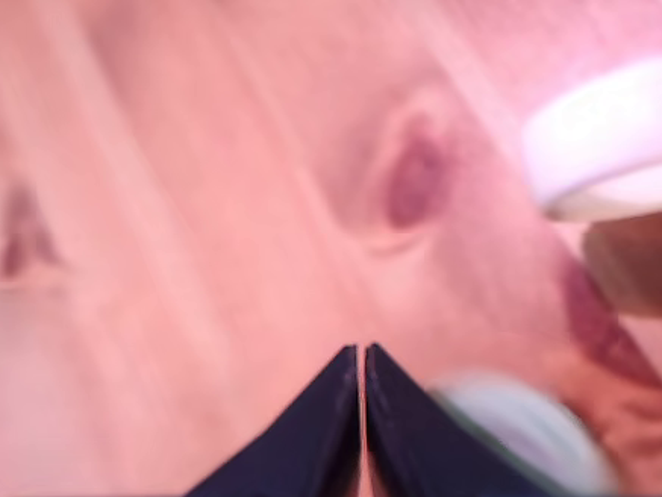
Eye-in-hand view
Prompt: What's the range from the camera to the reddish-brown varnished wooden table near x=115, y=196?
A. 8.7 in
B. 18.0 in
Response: A. 8.7 in

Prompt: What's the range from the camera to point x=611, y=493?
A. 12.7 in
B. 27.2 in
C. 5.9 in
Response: C. 5.9 in

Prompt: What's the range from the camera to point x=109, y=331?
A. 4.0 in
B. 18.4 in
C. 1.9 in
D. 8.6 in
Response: D. 8.6 in

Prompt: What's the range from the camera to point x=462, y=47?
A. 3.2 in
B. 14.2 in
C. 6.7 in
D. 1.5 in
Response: C. 6.7 in

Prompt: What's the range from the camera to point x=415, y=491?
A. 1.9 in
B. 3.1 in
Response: B. 3.1 in

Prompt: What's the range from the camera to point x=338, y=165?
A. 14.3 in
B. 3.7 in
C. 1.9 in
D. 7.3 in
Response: D. 7.3 in

